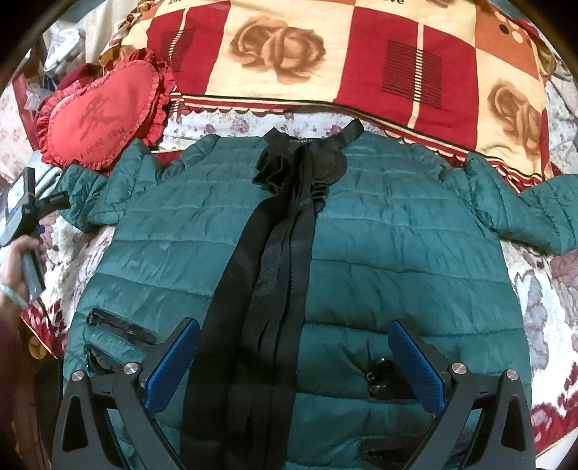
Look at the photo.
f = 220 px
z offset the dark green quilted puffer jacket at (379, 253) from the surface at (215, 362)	1.5 in
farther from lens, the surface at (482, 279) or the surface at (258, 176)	The surface at (258, 176)
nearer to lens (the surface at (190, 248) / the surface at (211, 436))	The surface at (211, 436)
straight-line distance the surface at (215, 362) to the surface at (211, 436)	2.0 in
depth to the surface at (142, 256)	7.3 in
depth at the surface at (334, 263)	6.2 in
